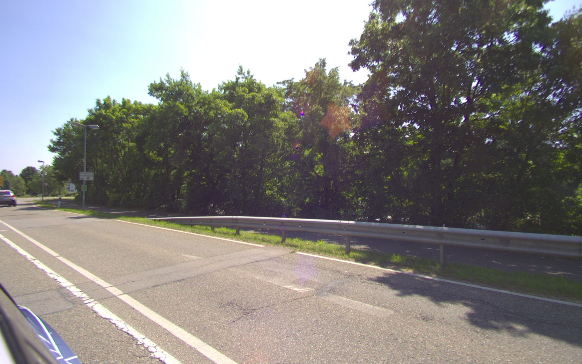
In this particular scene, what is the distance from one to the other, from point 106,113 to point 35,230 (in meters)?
21.9

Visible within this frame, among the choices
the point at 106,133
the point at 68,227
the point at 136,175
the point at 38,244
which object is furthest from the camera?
the point at 136,175

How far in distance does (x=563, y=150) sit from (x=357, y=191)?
7082 millimetres

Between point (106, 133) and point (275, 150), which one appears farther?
point (106, 133)

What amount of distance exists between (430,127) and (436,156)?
3.82 ft

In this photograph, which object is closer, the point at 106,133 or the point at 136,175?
the point at 106,133

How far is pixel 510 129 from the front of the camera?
29.9 feet

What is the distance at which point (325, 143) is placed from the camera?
43.8 feet

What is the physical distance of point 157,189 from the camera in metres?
24.8

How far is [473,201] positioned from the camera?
10060mm

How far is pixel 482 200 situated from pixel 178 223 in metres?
10.4

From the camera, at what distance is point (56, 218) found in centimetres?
1482

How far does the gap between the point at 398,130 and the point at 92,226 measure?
39.7 feet

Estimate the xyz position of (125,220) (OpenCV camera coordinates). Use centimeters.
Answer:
(-688, 166, 1295)

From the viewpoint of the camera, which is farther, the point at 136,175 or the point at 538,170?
the point at 136,175

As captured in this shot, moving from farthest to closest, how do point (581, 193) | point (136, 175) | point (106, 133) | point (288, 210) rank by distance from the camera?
point (136, 175), point (106, 133), point (288, 210), point (581, 193)

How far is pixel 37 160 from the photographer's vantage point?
154 feet

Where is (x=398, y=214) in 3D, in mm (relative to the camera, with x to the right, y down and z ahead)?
(4281, 1221, 11565)

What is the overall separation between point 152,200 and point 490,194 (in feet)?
80.3

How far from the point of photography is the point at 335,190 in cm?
1518

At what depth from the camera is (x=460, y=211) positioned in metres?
10.3

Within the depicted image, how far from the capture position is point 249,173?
59.4 ft

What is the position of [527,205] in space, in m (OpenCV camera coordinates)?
(7.02, 0.69, 8.79)
